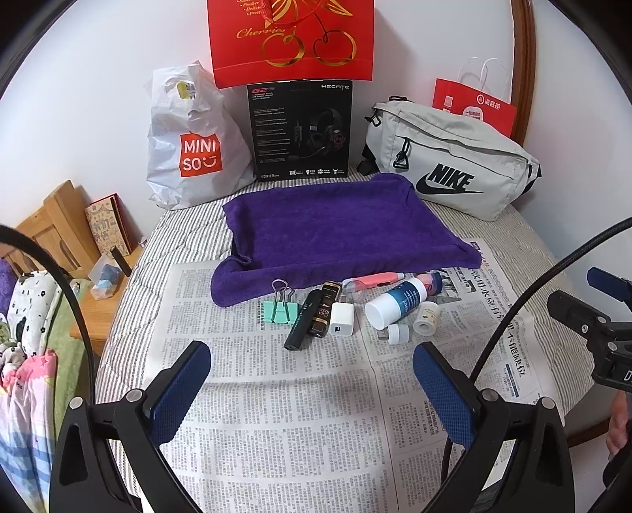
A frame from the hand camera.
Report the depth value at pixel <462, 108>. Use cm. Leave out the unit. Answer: 39.1
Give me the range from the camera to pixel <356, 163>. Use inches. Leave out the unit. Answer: 23.6
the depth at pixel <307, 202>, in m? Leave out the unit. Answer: 0.443
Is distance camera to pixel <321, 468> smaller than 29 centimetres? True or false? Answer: true
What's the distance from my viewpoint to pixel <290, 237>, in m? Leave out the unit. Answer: 0.386
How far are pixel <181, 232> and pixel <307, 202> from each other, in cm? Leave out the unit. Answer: 25.2
